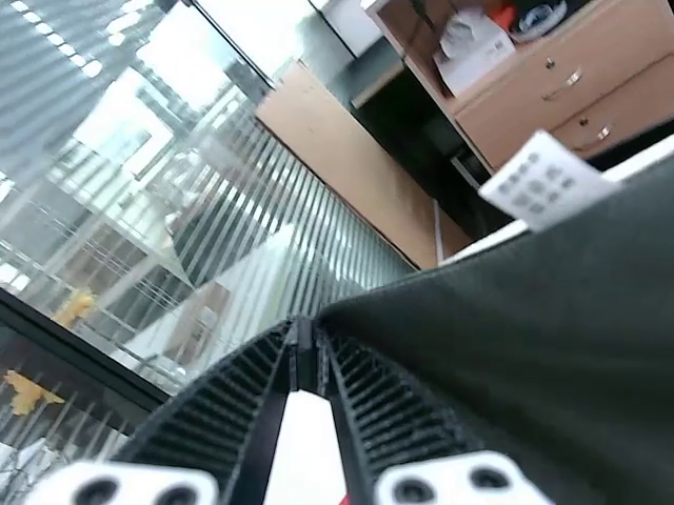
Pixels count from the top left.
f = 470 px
Tell me whether the surface at (137, 483) is closer to the camera than the surface at (656, 31).
yes

Is the surface at (31, 319) more distant from the camera than 14 inches?
yes

Who is nearer to the camera, the surface at (665, 132) or the surface at (362, 29)?
the surface at (665, 132)

How far off is the surface at (87, 117) from whoever took this picture? A rough figure will do. Write numbers in words.
forty-two inches

